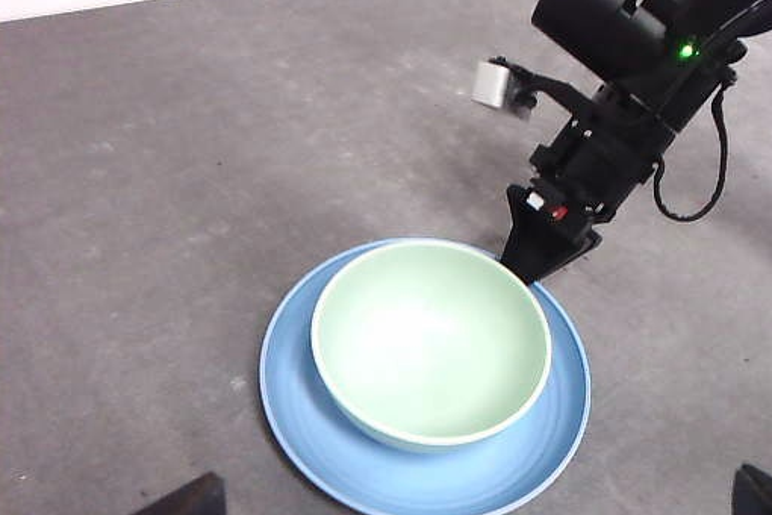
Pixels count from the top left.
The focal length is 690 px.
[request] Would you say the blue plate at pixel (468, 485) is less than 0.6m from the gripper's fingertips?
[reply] yes
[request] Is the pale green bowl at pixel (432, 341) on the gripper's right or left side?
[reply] left
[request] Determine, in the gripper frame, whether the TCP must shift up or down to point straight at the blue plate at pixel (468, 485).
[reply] down
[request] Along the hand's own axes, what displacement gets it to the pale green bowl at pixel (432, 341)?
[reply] 0.034m to the left, 0.100m down, 0.319m forward
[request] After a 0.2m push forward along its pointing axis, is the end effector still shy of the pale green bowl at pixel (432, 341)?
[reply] yes
